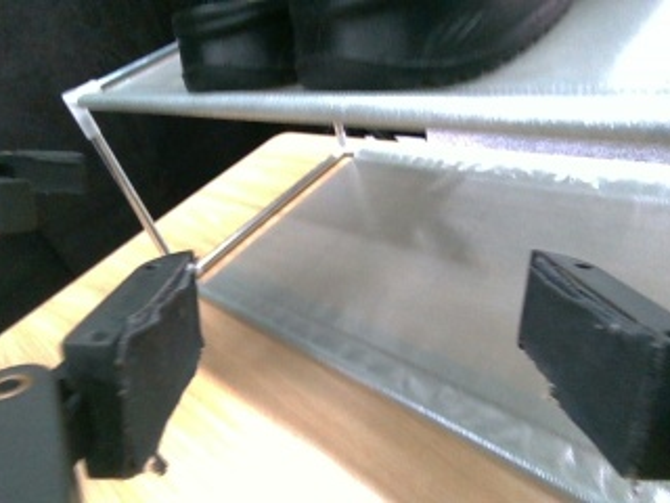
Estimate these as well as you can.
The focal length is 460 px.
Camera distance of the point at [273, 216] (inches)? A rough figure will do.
20in.
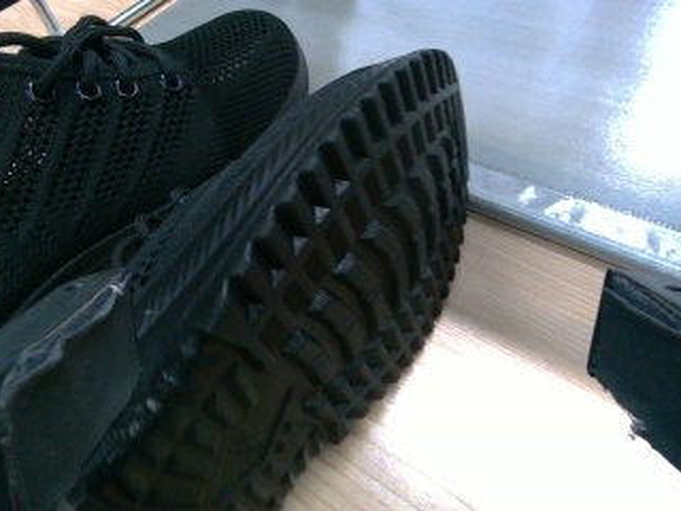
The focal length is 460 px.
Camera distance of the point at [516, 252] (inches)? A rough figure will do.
8in.
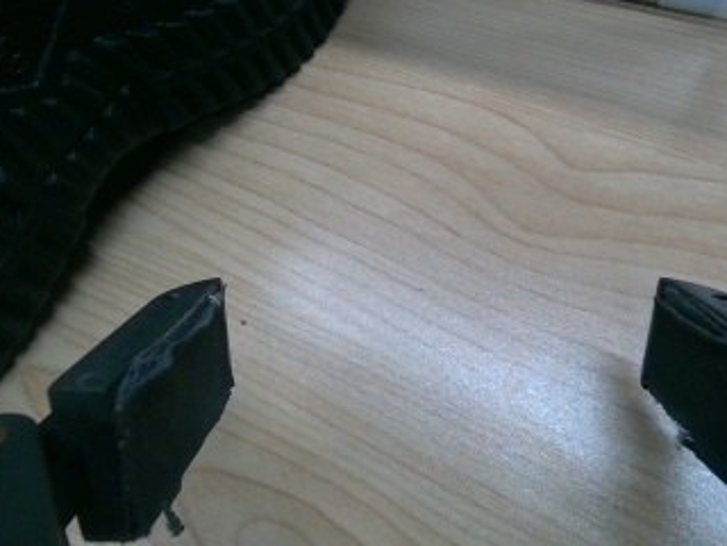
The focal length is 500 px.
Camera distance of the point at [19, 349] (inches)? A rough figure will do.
6in.
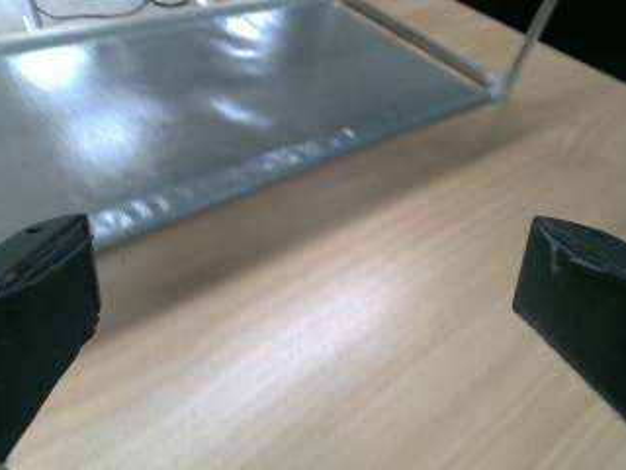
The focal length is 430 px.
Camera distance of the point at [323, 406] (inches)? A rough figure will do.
8in.
